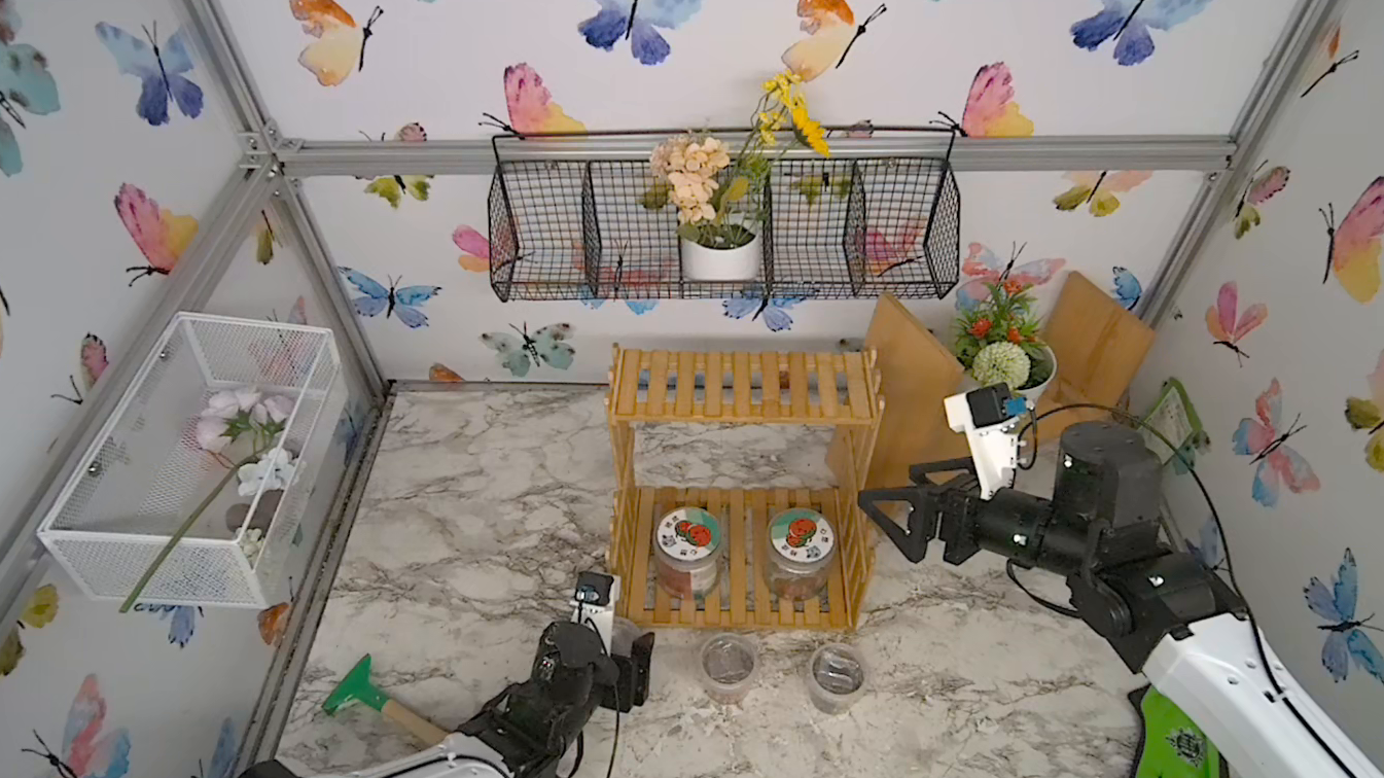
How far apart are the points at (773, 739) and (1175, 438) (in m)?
0.727
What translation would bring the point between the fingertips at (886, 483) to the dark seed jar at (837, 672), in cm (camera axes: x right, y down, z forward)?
-2.4, 21.7, 13.9
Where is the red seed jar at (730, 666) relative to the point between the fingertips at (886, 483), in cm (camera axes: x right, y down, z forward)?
-14.4, 21.1, 13.9
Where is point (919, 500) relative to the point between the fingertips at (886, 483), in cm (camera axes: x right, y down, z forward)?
0.5, 1.1, -9.5
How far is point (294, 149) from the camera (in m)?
0.941
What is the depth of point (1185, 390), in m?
1.106
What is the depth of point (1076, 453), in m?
0.565
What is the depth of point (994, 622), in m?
0.976
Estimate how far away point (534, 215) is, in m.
1.002
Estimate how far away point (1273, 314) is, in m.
0.938
